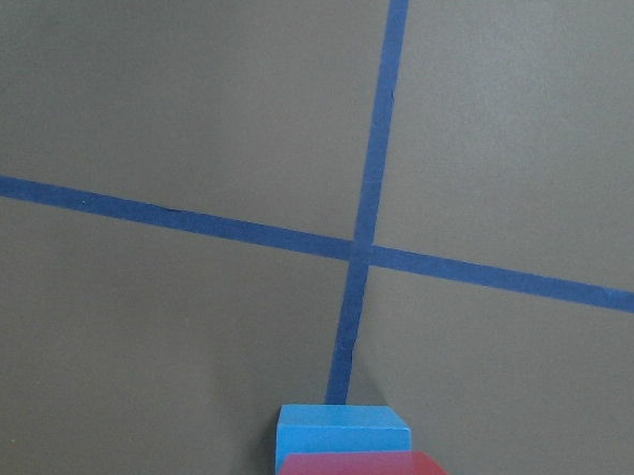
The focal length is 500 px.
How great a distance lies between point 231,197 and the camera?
246mm

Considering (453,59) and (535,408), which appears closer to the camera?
(535,408)

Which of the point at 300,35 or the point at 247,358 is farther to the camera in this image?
the point at 300,35

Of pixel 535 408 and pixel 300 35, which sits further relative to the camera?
pixel 300 35

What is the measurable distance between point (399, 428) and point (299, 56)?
0.598ft

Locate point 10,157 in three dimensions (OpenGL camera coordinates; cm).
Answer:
(-15.0, 3.9, -24.7)

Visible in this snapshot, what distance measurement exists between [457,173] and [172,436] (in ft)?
0.605

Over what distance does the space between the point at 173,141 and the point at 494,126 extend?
16.1cm

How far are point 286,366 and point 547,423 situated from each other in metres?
0.125

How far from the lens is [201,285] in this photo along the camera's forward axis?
0.786 ft

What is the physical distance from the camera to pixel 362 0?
0.856 ft

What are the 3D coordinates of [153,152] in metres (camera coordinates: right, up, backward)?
(-0.080, 0.042, -0.249)

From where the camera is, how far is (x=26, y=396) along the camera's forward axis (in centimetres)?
23.2

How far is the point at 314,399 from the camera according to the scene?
0.764 feet

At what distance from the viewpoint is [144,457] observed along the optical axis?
0.750ft

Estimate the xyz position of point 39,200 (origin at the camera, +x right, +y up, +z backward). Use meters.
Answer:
(-0.134, 0.018, -0.245)

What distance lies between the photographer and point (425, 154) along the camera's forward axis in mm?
250

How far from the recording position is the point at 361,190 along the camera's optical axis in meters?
0.247

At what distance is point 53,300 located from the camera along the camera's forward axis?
23.8 cm

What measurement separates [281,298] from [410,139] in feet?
0.334

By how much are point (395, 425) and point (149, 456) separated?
0.377ft
